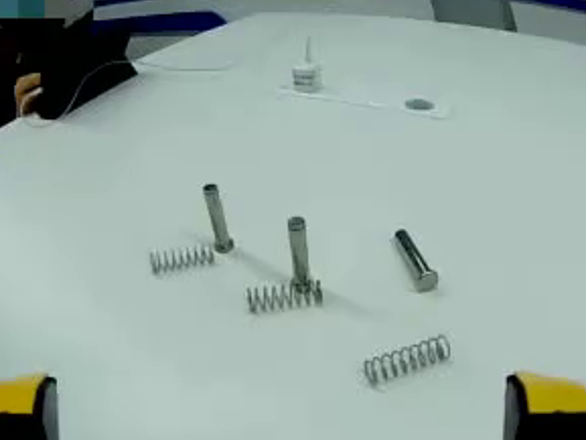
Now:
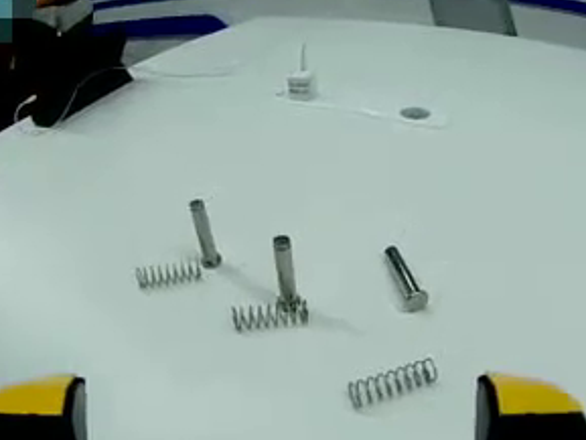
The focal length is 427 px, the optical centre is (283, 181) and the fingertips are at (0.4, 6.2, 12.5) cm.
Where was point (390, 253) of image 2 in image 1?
[400, 236]
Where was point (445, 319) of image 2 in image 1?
[455, 299]
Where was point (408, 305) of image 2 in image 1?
[419, 285]
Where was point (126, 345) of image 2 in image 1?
[134, 330]
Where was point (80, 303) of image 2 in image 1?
[90, 287]
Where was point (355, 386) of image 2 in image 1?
[371, 363]
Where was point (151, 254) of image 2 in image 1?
[163, 239]
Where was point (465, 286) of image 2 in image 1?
[473, 271]
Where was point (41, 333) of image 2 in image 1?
[46, 319]
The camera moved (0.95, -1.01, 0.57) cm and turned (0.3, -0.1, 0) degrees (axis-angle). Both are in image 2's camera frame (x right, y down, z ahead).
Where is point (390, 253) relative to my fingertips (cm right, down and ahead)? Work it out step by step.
Match in image 1: (400, 236)
Lens distortion: small
With the camera's turn undone = (400, 236) rotated by (-0.3, 0.1, 0) degrees = (401, 238)
Disparity in y = 238 - 253 = -15 px
Pixels from centre = 238 - 181 = 57 px
Depth = (focal length * move down - pixels from centre * move ahead) / disparity = (427 * (-1.01) - 57 * 0.57) / (-15) = (-431.27 - 32.49) / (-15) = -463.76 / (-15) = 30.9 cm
Right of the camera ~ 8.0 cm
Down from the camera ~ 5.4 cm
Offset = (right, down, depth) - fingertips = (8.0, 5.4, 30.9) - (0.4, 6.2, 12.5) = (7.6, -0.8, 18.4) cm
Between the fingers? no
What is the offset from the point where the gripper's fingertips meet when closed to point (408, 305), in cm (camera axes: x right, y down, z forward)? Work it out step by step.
Match in image 1: (419, 285)
Lens distortion: small
With the camera's turn undone = (419, 285) rotated by (-0.3, 0.1, 0) degrees = (420, 287)
Disparity in y = 287 - 305 = -18 px
Pixels from centre = 287 - 181 = 106 px
Depth = (focal length * move down - pixels from centre * move ahead) / disparity = (427 * (-1.01) - 106 * 0.57) / (-18) = (-431.27 - 60.42) / (-18) = -491.69 / (-18) = 27.3 cm
Right of the camera ~ 8.5 cm
Down from the camera ~ 8.4 cm
Offset = (right, down, depth) - fingertips = (8.5, 8.4, 27.3) - (0.4, 6.2, 12.5) = (8.1, 2.2, 14.8) cm
Between the fingers? no
